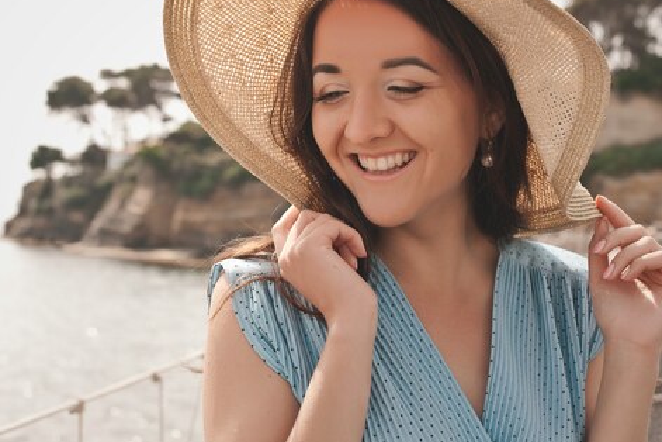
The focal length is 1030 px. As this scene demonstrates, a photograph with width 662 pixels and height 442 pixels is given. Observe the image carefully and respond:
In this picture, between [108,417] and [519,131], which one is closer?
[519,131]

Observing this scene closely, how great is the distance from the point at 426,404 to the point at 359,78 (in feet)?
1.84

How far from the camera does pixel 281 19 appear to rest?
2.00 m

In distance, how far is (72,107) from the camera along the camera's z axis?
6314cm

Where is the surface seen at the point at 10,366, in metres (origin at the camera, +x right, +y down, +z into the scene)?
(-7.22, 3.28, 23.06)

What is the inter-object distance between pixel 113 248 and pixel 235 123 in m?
52.1

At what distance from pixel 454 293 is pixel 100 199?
58.4m

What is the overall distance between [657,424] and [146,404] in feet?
48.3

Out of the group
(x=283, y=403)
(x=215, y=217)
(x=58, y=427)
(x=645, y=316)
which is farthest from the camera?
(x=215, y=217)

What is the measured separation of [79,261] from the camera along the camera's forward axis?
169 ft

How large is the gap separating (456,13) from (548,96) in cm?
25

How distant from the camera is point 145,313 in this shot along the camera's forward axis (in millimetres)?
31392

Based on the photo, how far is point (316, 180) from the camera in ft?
6.58

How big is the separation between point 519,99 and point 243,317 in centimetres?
67

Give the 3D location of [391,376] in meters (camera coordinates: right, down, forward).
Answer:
(0.10, 0.27, 1.76)

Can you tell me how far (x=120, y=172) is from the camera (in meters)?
55.4

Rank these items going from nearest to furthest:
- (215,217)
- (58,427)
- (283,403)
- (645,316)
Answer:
(283,403) < (645,316) < (58,427) < (215,217)

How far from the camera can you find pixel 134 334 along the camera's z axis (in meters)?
27.2

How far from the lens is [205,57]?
6.72 feet

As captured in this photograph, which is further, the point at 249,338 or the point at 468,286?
the point at 468,286

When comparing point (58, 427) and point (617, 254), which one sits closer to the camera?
point (617, 254)

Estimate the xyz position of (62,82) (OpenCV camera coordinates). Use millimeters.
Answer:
(-16429, -8472, 62394)

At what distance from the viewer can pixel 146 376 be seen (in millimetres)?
3568
